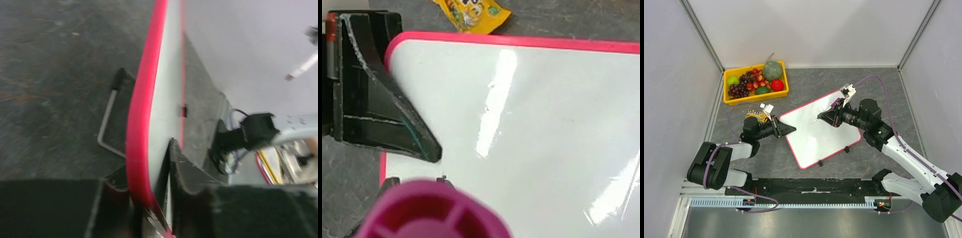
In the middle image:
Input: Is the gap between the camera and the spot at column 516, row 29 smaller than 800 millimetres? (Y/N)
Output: Y.
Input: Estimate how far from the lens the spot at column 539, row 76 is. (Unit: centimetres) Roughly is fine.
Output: Around 26 centimetres.
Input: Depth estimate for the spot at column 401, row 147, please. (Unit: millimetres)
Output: Around 309 millimetres.
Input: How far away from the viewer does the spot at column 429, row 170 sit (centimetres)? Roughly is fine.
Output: Around 31 centimetres.
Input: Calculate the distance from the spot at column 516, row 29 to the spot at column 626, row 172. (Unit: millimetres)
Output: Around 308 millimetres.
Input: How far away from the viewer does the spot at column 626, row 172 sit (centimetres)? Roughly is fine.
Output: Around 24 centimetres.
